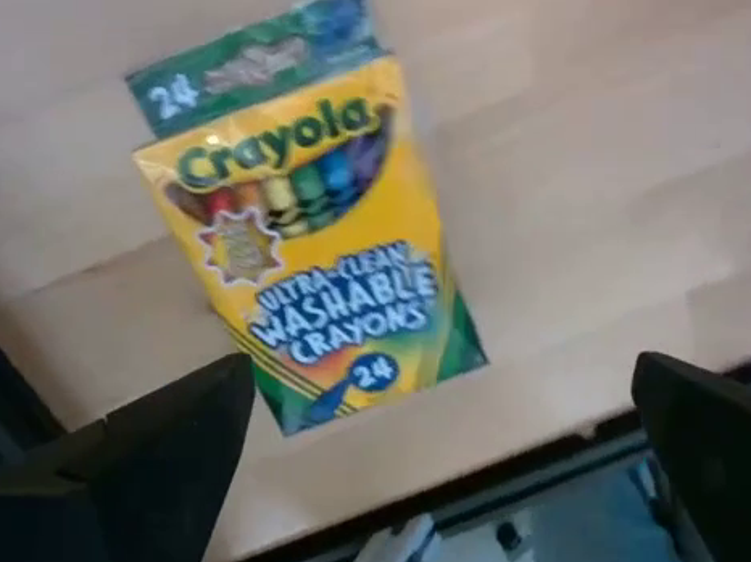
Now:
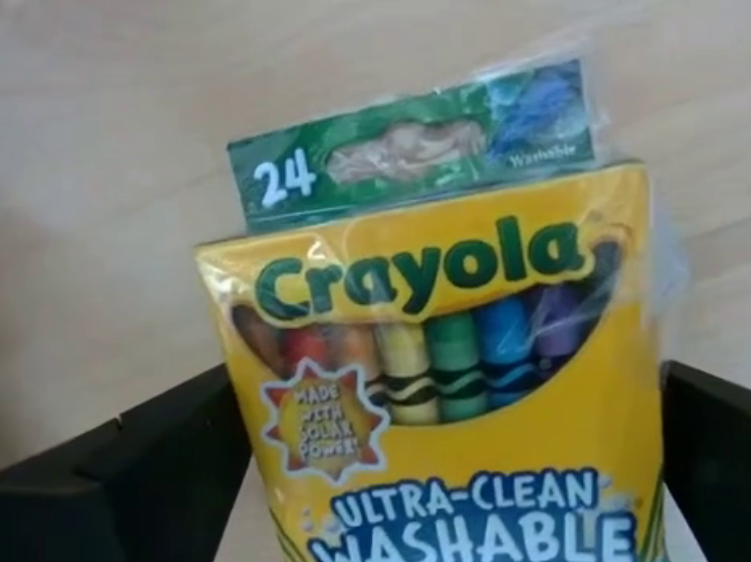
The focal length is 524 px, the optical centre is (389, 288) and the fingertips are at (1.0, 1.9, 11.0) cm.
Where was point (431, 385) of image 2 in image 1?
[300, 210]
